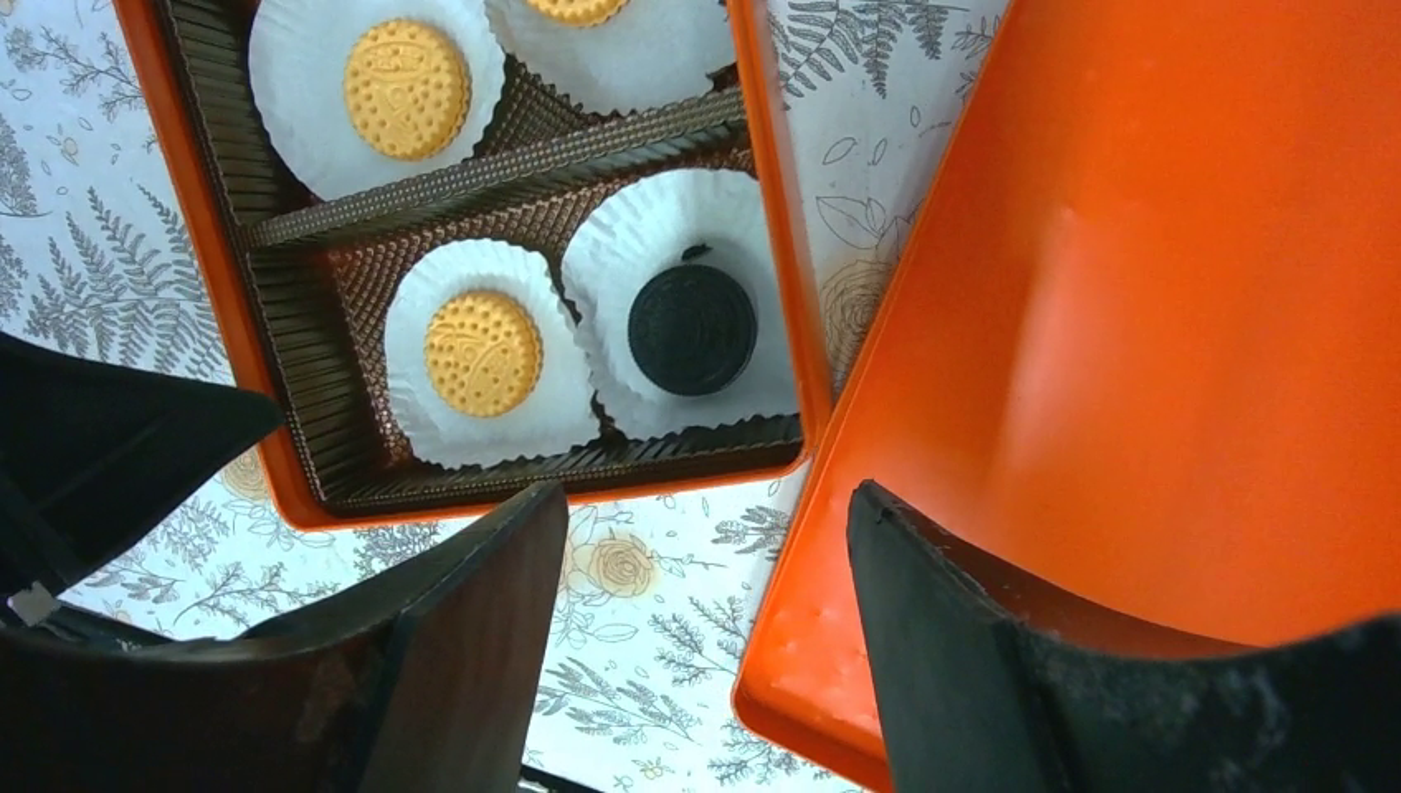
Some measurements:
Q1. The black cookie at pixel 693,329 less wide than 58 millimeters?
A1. yes

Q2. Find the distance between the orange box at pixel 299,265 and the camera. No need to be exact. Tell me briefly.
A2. In camera coordinates, the orange box at pixel 299,265 has a depth of 278 millimeters.

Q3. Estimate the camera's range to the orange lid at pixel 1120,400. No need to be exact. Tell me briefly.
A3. Looking through the camera, the orange lid at pixel 1120,400 is about 235 millimeters away.

